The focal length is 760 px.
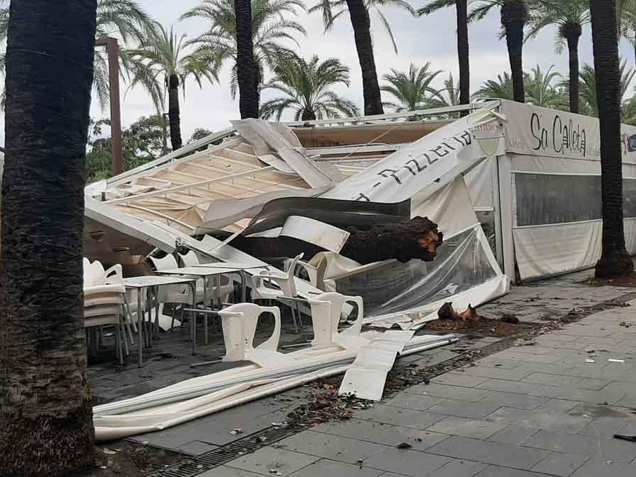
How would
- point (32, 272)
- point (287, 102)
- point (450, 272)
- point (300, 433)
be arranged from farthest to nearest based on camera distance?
point (287, 102) > point (450, 272) > point (300, 433) > point (32, 272)

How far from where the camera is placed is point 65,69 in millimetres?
4133

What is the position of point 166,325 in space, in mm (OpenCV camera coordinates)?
(-1872, 1074, 9301)

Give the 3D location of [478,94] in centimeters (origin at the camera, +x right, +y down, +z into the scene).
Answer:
(765, -690, 3669)

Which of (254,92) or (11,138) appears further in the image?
(254,92)

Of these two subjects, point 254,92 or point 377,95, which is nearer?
point 254,92

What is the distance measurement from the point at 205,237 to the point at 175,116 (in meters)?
16.6

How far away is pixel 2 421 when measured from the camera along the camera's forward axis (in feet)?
13.4

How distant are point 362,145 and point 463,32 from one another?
514 inches

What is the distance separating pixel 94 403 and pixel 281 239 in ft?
17.4

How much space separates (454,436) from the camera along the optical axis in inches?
195

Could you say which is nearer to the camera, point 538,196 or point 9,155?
point 9,155

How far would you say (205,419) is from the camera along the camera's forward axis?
540 centimetres

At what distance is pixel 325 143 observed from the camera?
59.8 feet

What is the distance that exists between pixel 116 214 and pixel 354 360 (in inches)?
150

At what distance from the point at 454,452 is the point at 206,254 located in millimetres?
5897

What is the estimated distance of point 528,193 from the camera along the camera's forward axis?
14.4 meters

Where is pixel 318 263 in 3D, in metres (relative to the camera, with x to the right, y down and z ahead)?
(0.00, 0.32, 9.86)

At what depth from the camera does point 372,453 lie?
183 inches

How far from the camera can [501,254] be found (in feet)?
44.9

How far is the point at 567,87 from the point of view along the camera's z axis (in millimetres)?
40279

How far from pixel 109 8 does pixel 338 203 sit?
16.9 meters

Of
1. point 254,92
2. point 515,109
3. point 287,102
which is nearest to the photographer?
point 515,109
